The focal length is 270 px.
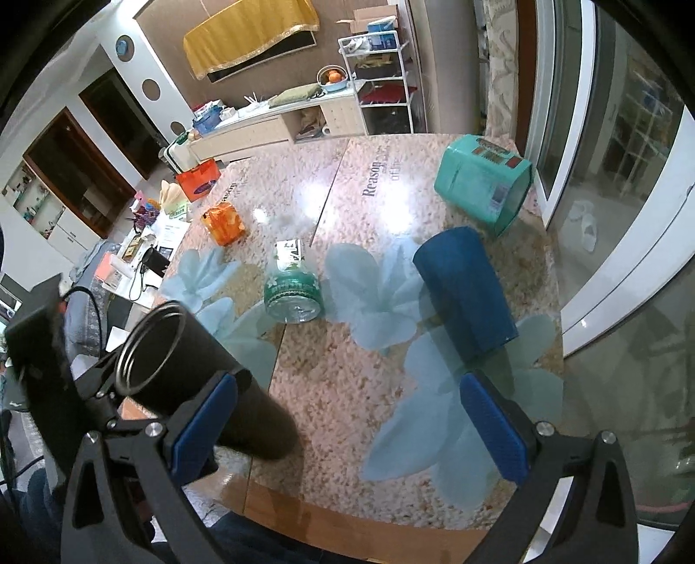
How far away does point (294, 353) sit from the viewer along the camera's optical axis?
30.5cm

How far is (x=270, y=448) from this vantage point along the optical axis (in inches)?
8.76

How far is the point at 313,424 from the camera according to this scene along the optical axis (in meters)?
0.261

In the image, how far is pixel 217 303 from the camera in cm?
37.2

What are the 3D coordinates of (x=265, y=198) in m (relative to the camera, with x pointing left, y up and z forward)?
(0.158, 0.182, 0.459)

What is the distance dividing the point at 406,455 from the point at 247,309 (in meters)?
0.273

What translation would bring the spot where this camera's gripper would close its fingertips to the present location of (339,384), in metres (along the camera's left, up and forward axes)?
(0.012, -0.059, 0.146)

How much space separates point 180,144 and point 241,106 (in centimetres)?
79.8

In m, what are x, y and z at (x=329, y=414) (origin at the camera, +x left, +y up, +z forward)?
(0.022, -0.127, 0.263)

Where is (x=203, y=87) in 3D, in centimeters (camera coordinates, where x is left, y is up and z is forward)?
(137.5, 194.7, 163.4)

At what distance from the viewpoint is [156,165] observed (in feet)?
10.266

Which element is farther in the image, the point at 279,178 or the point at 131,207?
the point at 131,207

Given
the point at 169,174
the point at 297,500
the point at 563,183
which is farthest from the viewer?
the point at 169,174

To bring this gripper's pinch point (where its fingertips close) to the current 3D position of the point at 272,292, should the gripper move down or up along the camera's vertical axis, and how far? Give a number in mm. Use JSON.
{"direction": "up", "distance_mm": 39}

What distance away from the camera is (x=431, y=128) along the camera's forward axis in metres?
1.406

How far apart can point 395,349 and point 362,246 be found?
146 millimetres

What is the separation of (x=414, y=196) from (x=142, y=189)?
14.199 feet

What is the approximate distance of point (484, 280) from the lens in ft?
0.716

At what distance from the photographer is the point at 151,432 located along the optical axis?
6.1 cm

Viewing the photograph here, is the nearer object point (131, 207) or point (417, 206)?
point (417, 206)

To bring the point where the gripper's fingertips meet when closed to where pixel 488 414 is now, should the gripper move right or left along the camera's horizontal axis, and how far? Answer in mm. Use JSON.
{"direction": "right", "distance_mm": 51}

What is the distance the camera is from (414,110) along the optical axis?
1.349 m

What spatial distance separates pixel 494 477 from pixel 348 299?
26.2cm

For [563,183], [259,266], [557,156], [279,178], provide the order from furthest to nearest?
[557,156] → [563,183] → [279,178] → [259,266]

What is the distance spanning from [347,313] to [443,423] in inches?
6.41

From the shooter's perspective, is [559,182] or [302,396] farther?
[559,182]

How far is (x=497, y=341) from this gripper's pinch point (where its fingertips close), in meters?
0.146
